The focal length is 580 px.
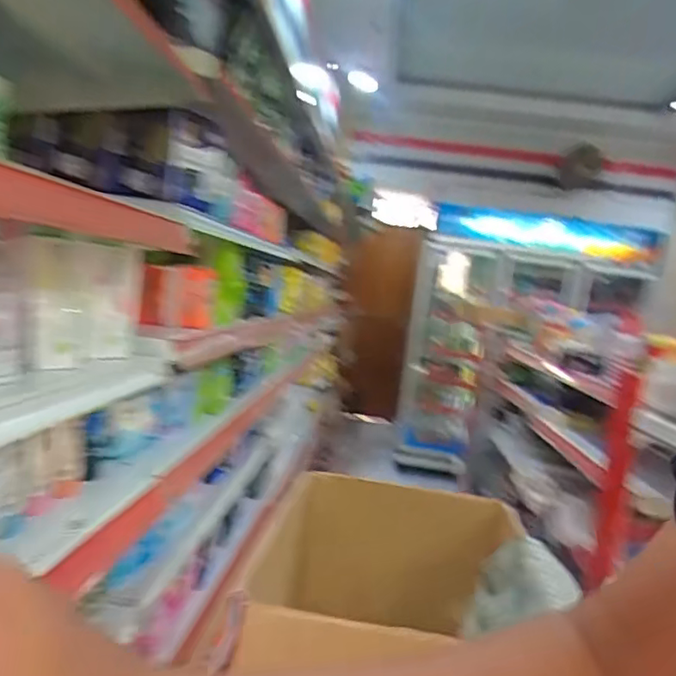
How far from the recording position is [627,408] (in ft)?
4.026

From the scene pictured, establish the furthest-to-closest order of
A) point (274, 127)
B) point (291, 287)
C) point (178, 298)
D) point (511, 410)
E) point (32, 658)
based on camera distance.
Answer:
point (511, 410) > point (291, 287) > point (274, 127) > point (178, 298) > point (32, 658)

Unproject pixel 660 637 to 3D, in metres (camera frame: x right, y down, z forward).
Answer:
(0.149, 0.139, 0.270)

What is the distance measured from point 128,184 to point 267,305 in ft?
2.029

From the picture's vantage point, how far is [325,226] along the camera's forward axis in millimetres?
2254

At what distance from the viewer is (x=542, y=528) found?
1.698m

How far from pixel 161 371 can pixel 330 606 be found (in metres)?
0.353

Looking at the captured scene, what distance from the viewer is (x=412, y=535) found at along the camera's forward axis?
0.706m

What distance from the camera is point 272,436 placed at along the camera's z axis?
66.14 inches

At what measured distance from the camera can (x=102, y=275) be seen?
678 millimetres

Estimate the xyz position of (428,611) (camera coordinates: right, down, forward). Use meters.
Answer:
(0.110, 0.330, 0.705)

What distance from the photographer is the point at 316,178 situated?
1.849 meters

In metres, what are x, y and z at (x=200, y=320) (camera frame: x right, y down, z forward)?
(-0.219, -0.028, 0.931)

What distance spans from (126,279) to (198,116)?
24.8 centimetres

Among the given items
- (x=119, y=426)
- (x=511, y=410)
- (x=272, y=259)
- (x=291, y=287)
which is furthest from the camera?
(x=511, y=410)

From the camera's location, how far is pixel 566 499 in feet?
5.405

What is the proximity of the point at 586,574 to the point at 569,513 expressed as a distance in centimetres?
32.0

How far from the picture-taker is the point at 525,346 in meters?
2.624

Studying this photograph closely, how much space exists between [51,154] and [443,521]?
26.43 inches

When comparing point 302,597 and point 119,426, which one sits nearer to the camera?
point 302,597

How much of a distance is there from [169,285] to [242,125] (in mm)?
476

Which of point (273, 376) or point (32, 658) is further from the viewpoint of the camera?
point (273, 376)

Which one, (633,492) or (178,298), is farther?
(633,492)
